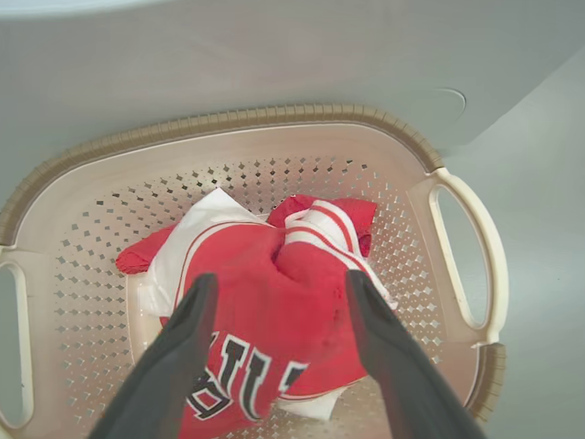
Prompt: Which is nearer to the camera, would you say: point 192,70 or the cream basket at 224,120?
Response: point 192,70

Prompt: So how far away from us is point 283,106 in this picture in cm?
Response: 20.1

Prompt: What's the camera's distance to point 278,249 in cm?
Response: 18.3

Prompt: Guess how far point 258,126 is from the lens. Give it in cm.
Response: 20.6

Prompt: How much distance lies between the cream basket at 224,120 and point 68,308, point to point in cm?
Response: 16.5

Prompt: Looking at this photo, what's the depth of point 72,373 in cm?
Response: 20.9

